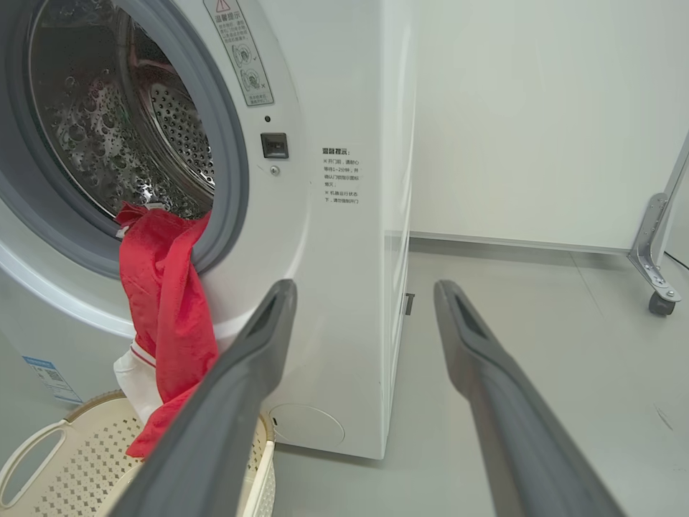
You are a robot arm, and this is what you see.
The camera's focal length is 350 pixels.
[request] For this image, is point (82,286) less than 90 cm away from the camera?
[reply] yep
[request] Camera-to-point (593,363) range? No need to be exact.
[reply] 66 cm
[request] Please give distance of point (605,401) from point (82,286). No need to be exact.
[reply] 83 cm
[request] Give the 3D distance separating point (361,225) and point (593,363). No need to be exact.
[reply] 64 cm
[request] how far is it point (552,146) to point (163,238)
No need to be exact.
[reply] 80 cm
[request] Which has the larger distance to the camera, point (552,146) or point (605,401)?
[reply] point (552,146)
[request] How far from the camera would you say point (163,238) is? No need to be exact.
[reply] 42 cm
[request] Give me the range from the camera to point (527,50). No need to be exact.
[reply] 70 cm
